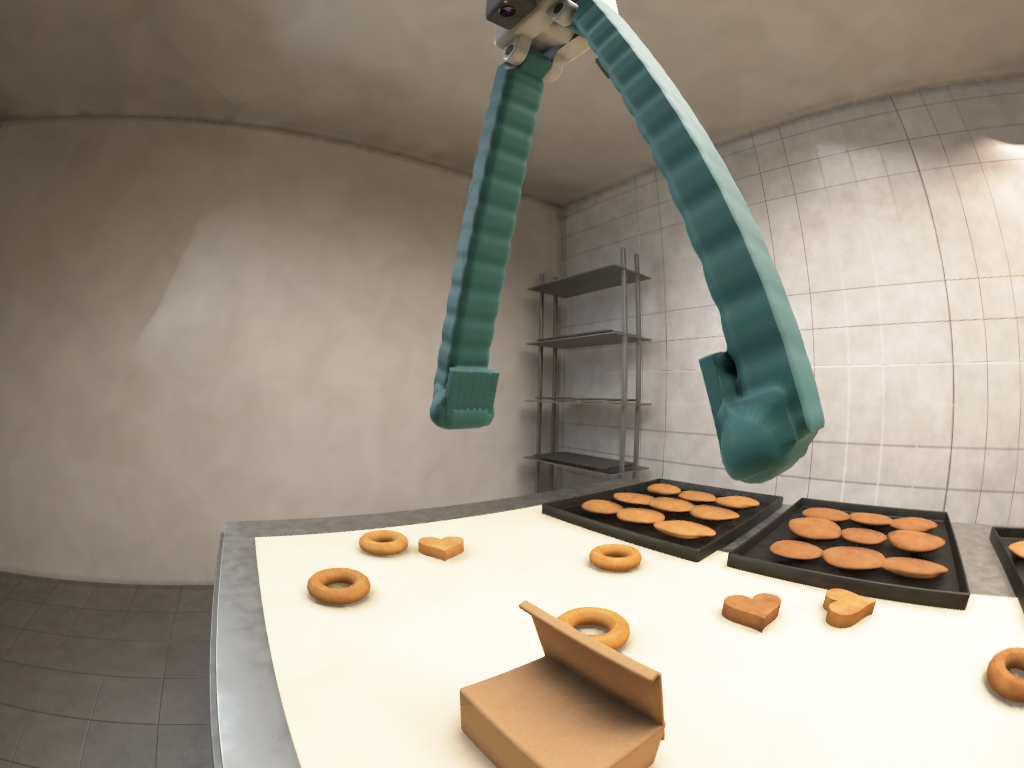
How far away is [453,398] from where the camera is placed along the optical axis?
27.8 cm

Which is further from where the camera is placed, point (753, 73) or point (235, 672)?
point (753, 73)

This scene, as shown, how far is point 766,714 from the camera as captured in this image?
1.286 feet

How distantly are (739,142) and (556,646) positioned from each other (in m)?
3.151

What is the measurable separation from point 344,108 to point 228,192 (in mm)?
963

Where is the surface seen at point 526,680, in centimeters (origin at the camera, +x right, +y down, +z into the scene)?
(2.0, 40.0, 45.6)

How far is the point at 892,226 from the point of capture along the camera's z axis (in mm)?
1487

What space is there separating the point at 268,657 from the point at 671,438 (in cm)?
275.5

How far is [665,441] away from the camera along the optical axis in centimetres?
282.6

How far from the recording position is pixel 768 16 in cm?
114.9

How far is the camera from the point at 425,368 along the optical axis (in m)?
3.003

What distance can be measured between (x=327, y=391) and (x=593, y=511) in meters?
1.918

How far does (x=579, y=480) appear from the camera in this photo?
3518mm

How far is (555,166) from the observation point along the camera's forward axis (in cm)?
302.2

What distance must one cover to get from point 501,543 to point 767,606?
2.698 ft

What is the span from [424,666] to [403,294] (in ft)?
8.718

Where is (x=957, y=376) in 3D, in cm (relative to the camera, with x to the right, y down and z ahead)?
(229.6, -3.9, 122.0)

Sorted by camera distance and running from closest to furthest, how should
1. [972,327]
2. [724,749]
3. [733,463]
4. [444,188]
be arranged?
[733,463] < [724,749] < [972,327] < [444,188]

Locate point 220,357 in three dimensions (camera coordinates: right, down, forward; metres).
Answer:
(-1.835, -0.167, 2.139)

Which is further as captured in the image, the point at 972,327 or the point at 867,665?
the point at 972,327

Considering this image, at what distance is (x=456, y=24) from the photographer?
1.520 metres

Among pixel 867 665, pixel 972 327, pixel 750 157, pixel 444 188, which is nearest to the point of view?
pixel 867 665

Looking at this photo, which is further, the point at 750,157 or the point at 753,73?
the point at 750,157
